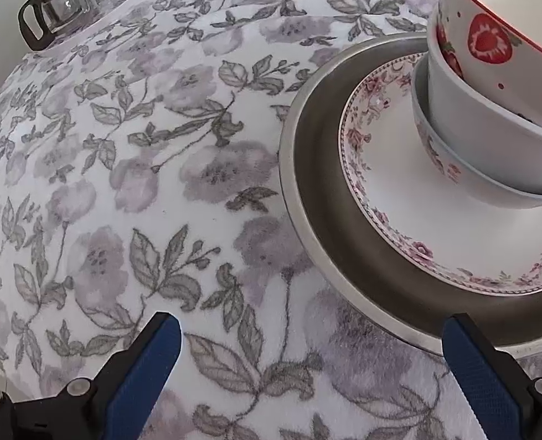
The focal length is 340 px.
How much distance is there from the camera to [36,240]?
280 millimetres

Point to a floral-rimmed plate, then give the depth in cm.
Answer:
[422,224], 18.2 cm

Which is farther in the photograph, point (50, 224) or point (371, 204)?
point (50, 224)

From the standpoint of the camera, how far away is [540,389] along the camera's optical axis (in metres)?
0.056

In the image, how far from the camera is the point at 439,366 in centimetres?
17.4

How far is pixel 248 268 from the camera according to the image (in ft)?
0.745

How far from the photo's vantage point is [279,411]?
0.183m

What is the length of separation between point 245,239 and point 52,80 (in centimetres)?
43.4

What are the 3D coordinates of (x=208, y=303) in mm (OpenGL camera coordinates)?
(-42, -56, -222)

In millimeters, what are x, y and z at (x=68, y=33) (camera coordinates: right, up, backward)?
(-373, 328, -462)

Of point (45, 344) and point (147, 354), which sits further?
point (45, 344)

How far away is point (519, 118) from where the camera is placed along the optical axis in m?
0.094

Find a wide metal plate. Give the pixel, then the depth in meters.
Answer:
(328, 219), 0.170 meters

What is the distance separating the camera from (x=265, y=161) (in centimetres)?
26.2

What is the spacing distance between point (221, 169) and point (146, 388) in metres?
0.202

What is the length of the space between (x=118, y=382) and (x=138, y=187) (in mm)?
228

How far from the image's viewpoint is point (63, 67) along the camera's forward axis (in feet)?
1.394

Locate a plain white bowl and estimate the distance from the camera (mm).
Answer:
(505, 136), 105 mm

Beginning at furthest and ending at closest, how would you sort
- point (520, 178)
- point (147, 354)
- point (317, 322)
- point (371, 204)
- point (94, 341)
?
point (94, 341) → point (317, 322) → point (371, 204) → point (520, 178) → point (147, 354)

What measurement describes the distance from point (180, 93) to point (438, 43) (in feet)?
0.872
